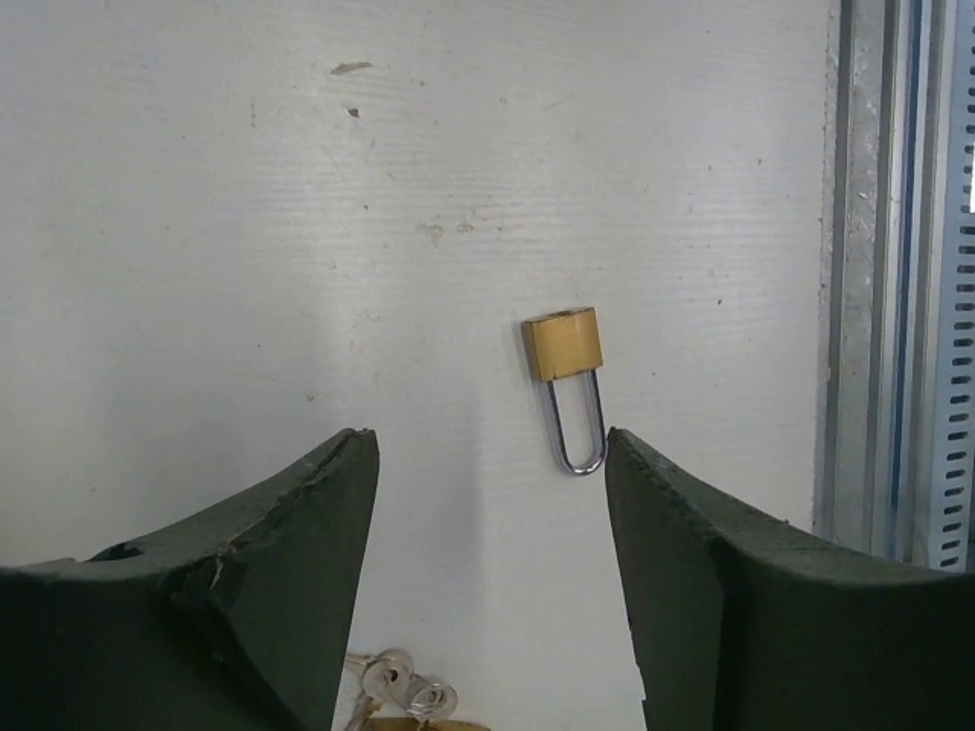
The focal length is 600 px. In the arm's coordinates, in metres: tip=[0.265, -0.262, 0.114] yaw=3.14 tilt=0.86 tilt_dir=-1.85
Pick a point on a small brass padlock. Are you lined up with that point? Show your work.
Small brass padlock: at (564, 346)
Where the gripper would land, going straight down: (418, 402)
Offset right in the picture ≈ 0.059 m
Offset up in the picture ≈ 0.022 m
Picture right, in the arm's axes = (cos(yaw), sin(yaw)) = (cos(3.14), sin(3.14)) = (-1.000, 0.002)
Picture up, in the arm's axes = (-sin(yaw), cos(yaw)) = (-0.002, -1.000)
Move = offset right × picture right + offset up × picture up = 0.059 × (-1.000, 0.002) + 0.022 × (-0.002, -1.000) = (-0.059, -0.022) m
New position = tip + move = (0.265, -0.262) + (-0.059, -0.022) = (0.206, -0.284) m
Length of the move = √((-0.059)² + (-0.022)²) = 0.063 m
Lined up (within 0.02 m)? 0.063 ≥ 0.02, so no
